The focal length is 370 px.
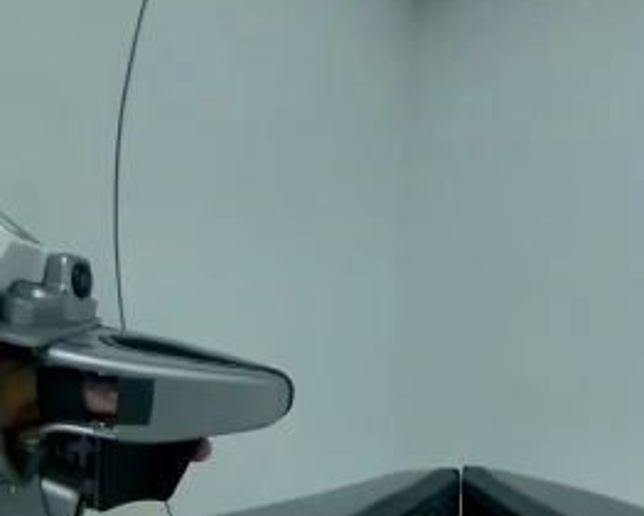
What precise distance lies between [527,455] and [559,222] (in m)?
0.599

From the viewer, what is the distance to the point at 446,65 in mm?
1117

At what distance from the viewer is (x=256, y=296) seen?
84.7 cm

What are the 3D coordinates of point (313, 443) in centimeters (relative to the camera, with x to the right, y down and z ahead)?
(-4.4, 46.5, 91.0)

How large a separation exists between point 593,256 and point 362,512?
85.4 centimetres

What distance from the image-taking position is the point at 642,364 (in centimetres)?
56.1

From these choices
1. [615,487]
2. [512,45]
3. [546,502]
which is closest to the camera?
[546,502]

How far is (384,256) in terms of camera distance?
111.4 centimetres

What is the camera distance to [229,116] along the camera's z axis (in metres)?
0.815

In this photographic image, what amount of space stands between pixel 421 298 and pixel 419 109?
62.8cm

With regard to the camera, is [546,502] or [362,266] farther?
[362,266]

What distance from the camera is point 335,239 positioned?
39.14 inches

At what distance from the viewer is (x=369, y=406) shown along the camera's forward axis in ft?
3.426

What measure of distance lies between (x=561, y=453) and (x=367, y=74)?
1.176 m

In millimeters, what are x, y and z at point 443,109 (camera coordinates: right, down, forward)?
(354, -477, 1096)

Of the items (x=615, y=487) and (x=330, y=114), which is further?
(x=330, y=114)

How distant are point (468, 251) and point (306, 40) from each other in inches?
27.78

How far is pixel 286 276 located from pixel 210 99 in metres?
0.411

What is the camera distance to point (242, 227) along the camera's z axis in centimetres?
83.3

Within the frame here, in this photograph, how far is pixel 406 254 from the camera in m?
1.121

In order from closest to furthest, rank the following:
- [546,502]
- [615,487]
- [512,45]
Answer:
[546,502], [615,487], [512,45]

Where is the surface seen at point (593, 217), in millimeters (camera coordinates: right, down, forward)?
(608, -109, 695)

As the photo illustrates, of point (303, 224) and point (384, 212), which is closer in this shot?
point (303, 224)
